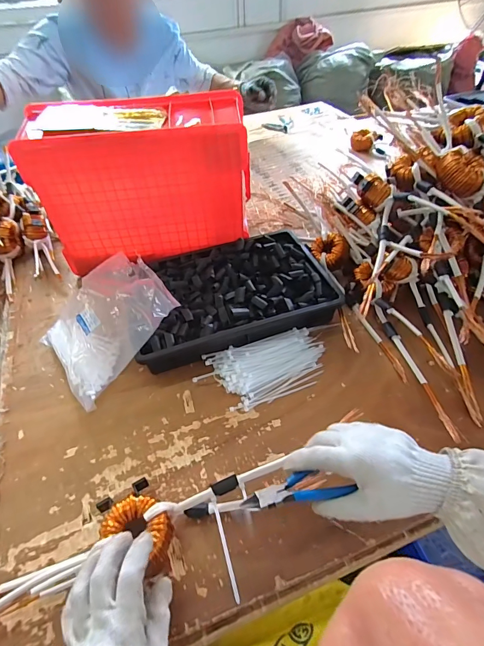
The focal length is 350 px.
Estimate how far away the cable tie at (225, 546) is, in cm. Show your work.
Opposite edges: (213, 500), (239, 604)
Actual size ≈ 11.3 cm
Apparent size = √((239 - 213)² + (604 - 500)²) = 107 px
Distance = focal length × actual size / apparent size = 350 × 11.3 / 107 = 37.0 cm
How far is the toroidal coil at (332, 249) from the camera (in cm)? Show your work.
Opposite edges: (316, 238), (343, 265)
Actual size ≈ 7.9 cm
Apparent size = √((343 - 316)² + (265 - 238)²) = 38 px
Distance = focal length × actual size / apparent size = 350 × 7.9 / 38 = 72.8 cm
